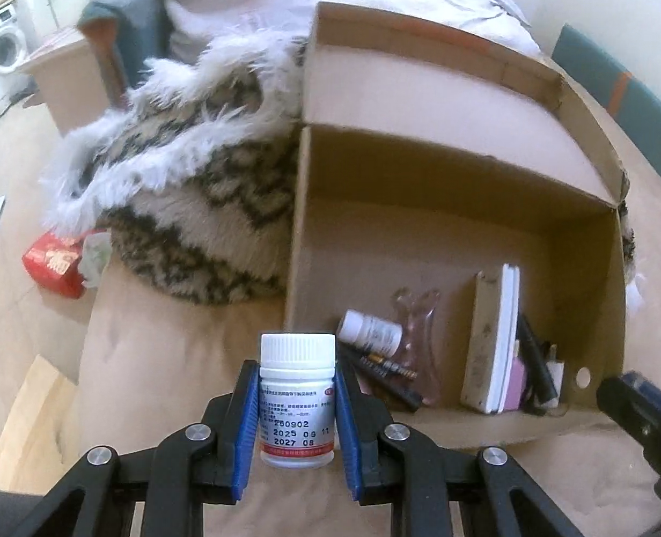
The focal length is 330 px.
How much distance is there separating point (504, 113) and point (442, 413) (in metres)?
0.257

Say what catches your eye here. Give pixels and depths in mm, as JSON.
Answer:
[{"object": "red packet", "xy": [53, 264], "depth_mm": 636}, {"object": "furry patterned blanket", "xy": [198, 197], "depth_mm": 239}, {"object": "white pill bottle", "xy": [298, 398], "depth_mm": 100}, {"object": "open cardboard box", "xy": [456, 175], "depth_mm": 220}]

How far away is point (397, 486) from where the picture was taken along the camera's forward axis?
61 mm

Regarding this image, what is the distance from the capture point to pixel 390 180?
24.1cm

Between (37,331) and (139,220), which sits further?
(37,331)

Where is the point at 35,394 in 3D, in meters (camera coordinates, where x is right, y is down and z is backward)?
(-0.611, 0.262, -0.445)

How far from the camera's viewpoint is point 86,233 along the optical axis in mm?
241

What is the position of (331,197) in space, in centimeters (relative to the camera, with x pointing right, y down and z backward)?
(0.2, -6.0, -27.8)

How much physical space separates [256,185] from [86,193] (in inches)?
6.48

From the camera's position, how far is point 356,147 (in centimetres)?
20.2

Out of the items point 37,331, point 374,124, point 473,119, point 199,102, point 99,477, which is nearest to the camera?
point 99,477

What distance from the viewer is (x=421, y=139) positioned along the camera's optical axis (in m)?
0.190

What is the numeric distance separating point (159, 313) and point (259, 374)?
201mm

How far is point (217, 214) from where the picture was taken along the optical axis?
239 millimetres

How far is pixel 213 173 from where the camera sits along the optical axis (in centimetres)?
23.1

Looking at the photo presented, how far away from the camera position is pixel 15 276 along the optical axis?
0.702m

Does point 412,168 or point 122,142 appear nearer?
point 412,168

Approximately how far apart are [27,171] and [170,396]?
4.930 feet
